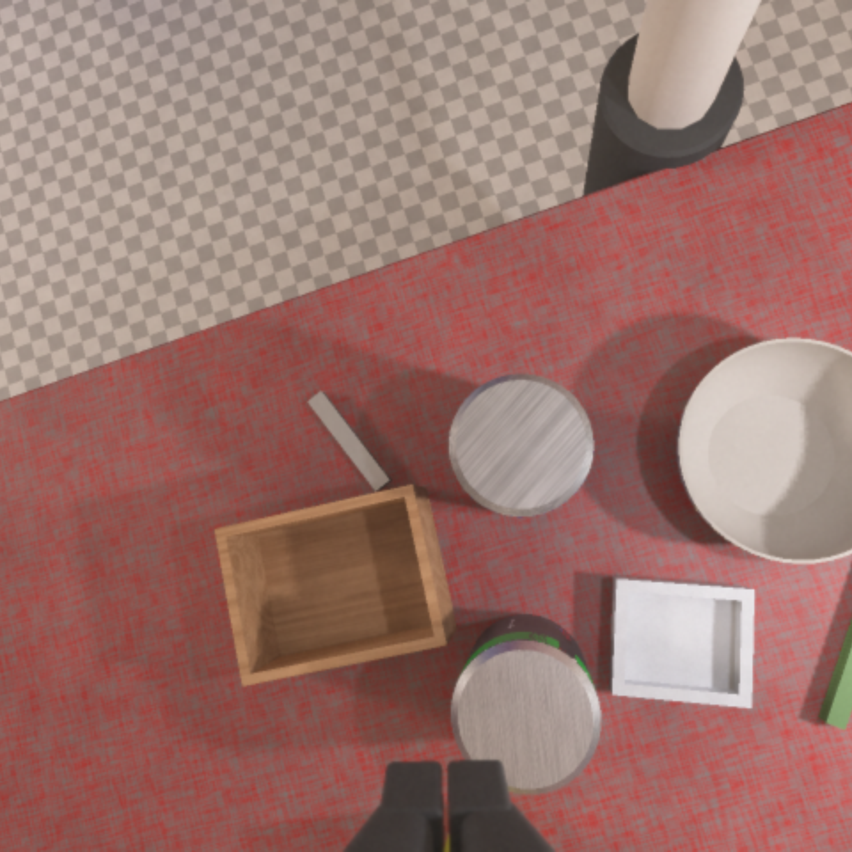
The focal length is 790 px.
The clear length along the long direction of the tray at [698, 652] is 0.065 m.
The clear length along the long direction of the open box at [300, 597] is 0.110 m.
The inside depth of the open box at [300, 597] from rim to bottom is 0.055 m.
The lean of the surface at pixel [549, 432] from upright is 90°.
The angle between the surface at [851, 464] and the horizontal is 45°.
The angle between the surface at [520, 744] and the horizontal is 0°.
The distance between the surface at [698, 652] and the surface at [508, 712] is 0.152 m.
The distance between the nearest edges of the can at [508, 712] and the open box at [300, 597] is 0.014 m.
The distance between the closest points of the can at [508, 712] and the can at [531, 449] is 0.061 m.
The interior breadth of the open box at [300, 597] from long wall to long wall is 0.080 m.
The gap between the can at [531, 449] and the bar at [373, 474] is 0.050 m.
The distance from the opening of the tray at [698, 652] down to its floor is 0.013 m.
